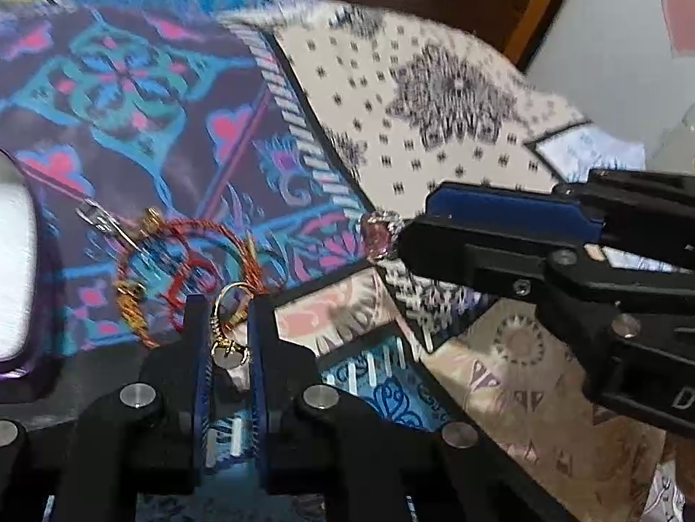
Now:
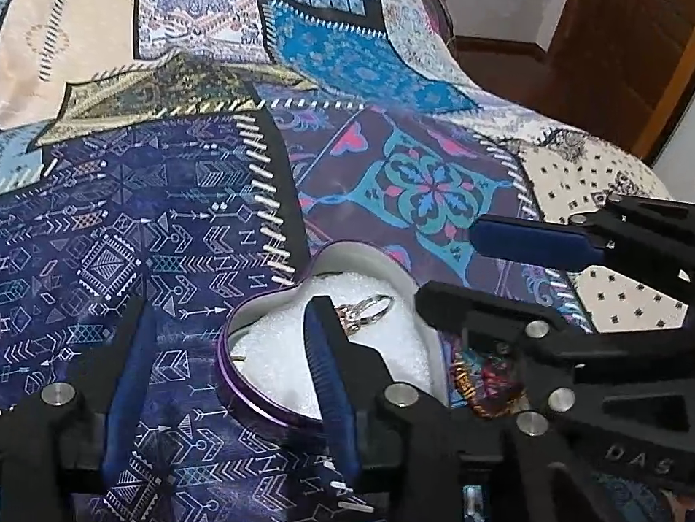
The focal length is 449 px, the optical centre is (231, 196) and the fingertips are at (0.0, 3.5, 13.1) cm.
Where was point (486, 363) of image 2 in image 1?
[176, 282]
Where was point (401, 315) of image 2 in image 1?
[21, 222]
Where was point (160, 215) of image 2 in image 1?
out of view
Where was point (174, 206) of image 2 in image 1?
out of view
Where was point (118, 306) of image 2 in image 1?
out of view
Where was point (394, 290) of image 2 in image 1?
[29, 193]
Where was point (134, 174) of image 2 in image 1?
out of view
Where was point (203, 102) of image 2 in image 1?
out of view
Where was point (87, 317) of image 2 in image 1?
out of view
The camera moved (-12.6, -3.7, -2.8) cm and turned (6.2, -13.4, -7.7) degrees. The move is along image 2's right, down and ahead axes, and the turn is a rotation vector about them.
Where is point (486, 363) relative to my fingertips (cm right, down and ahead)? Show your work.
Match in image 1: (176, 282)
Lens distortion: too large to triangulate
Estimated depth ≈ 20.3 cm
Right of the camera ≈ 13.8 cm
Down from the camera ≈ 9.0 cm
From the fingertips = (right, down, depth) - fingertips = (13.8, 9.0, 20.3) - (0.0, 3.5, 13.1) = (13.8, 5.5, 7.2) cm
If I closed now, would that point be between the fingertips? no
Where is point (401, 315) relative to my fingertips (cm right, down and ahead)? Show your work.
Match in image 1: (21, 222)
Lens distortion: too large to triangulate
Estimated depth ≈ 19.0 cm
Right of the camera ≈ 7.8 cm
Down from the camera ≈ 5.4 cm
From the fingertips = (right, down, depth) - fingertips = (7.8, 5.4, 19.0) - (0.0, 3.5, 13.1) = (7.8, 1.9, 5.9) cm
If I closed now, would that point be between the fingertips? no
